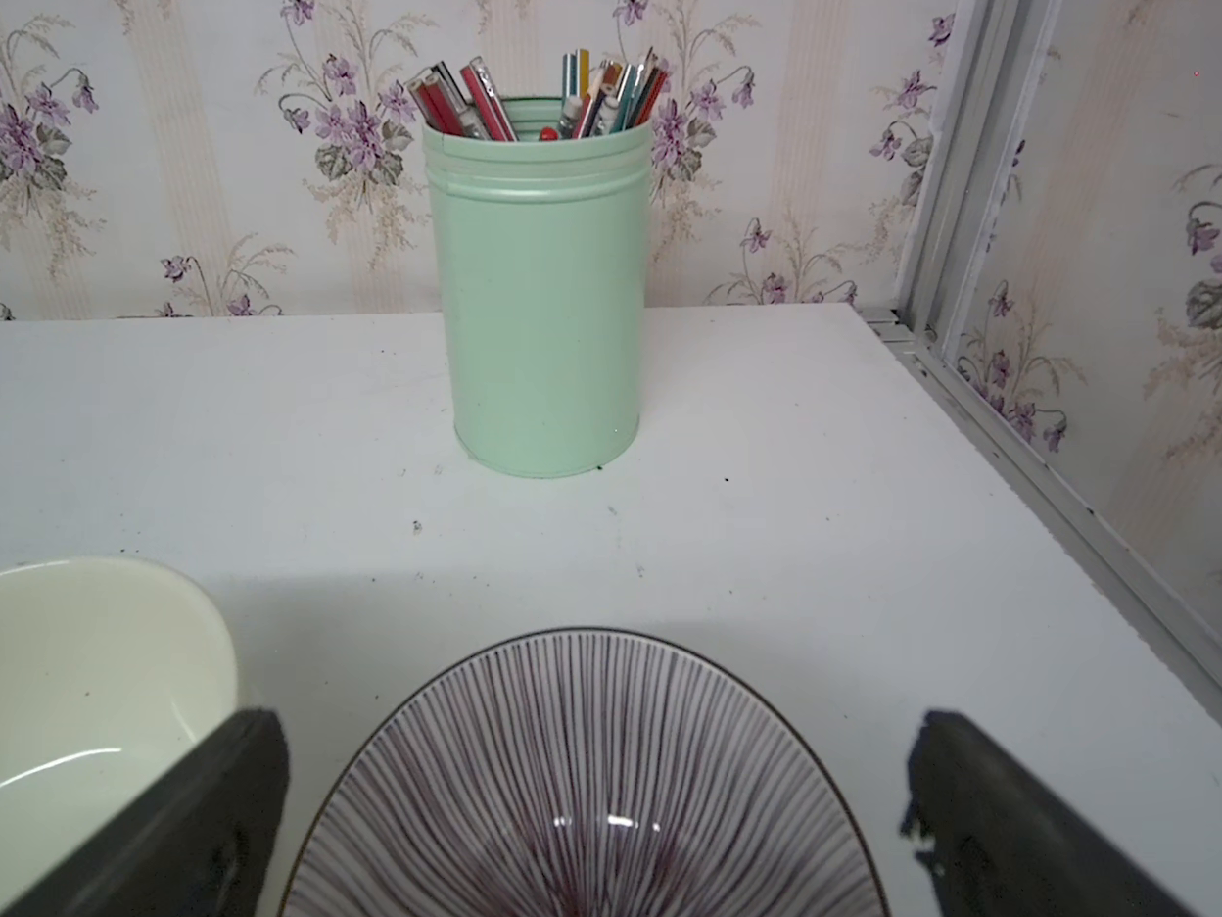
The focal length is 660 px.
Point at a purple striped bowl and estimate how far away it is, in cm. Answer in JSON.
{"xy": [585, 804], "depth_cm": 17.2}
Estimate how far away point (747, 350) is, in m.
0.446
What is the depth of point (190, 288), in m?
0.503
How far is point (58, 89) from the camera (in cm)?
44.1
